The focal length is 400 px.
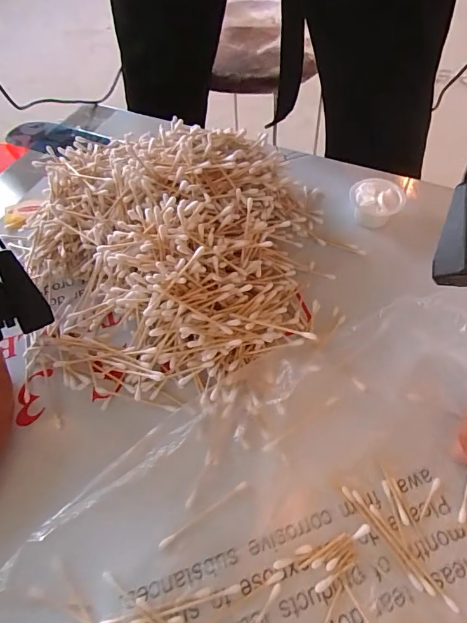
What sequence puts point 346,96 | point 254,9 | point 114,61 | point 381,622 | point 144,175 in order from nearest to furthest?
1. point 381,622
2. point 144,175
3. point 346,96
4. point 254,9
5. point 114,61

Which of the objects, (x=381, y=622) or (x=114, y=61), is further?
(x=114, y=61)

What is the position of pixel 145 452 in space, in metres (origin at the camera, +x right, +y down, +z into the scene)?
(-0.059, 0.094, 0.267)

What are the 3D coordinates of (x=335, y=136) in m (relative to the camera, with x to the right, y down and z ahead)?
(0.143, -0.244, 0.559)

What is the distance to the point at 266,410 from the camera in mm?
313

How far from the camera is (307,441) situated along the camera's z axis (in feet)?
0.996

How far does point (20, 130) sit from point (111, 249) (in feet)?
1.127

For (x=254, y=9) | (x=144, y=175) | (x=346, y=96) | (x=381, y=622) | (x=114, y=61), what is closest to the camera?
(x=381, y=622)

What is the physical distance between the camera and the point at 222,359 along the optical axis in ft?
1.074

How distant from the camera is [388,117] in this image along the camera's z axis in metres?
0.517

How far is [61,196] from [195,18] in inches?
14.72

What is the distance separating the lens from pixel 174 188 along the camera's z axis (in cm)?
36.3

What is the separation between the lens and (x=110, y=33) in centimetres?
215.2

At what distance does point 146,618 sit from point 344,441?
174 millimetres

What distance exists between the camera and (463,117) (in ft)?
1.562

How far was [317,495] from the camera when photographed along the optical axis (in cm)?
28.6

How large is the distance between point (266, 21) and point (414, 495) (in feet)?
2.776

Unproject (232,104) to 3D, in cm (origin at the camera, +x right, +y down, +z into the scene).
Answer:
(-0.2, -50.5, 97.9)

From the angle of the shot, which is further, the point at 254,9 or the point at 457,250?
the point at 254,9

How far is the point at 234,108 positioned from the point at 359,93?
542mm

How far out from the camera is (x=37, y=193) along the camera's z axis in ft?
1.565

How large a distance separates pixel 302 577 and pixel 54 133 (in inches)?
23.35

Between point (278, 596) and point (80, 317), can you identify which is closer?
point (278, 596)
